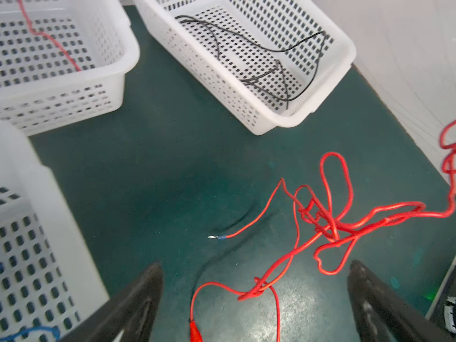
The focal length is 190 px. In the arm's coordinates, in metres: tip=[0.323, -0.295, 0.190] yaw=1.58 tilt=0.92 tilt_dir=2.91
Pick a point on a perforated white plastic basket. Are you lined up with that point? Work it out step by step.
Perforated white plastic basket: at (47, 290)
Going straight down, the gripper lands at: (210, 263)
Gap right in the picture ≈ -0.160 m
Gap up in the picture ≈ -0.021 m
Picture right, in the arm's axes = (cos(yaw), sin(yaw)) = (cos(1.58), sin(1.58)) = (-0.009, 1.000)
Picture up, in the arm's axes = (-sin(yaw), cos(yaw)) = (-1.000, -0.009)
Move = gap right × picture right + gap up × picture up = -0.160 × (-0.009, 1.000) + (-0.021) × (-1.000, -0.009) = (0.022, -0.160) m
Goal = tip + move = (0.323, -0.295) + (0.022, -0.160) = (0.345, -0.455) m
Length of the move = √(0.022² + (-0.160)²) = 0.162 m
Lined up (within 0.02 m)? 0.162 ≥ 0.02, so no
